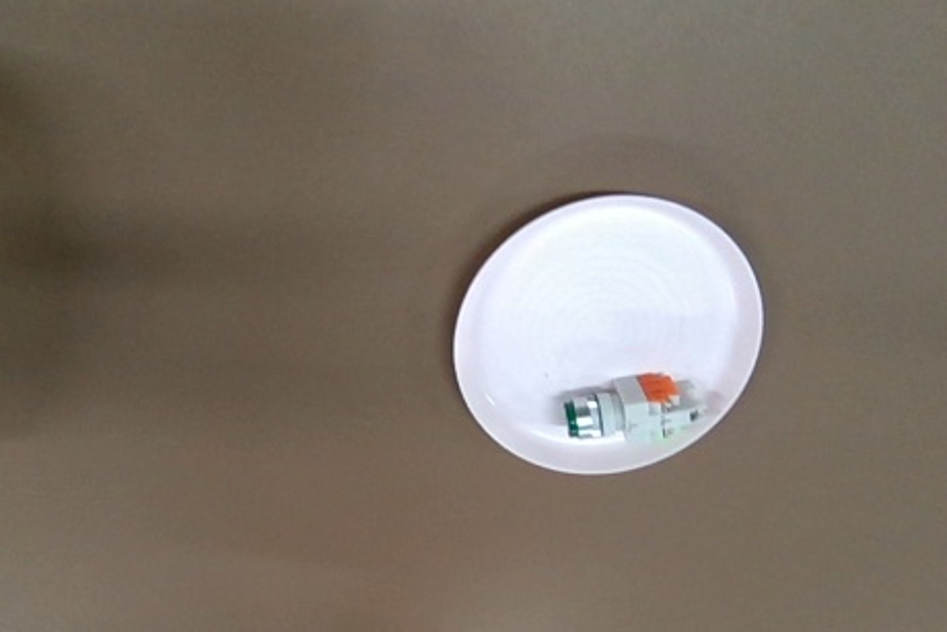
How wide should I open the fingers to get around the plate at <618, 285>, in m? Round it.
0.19m
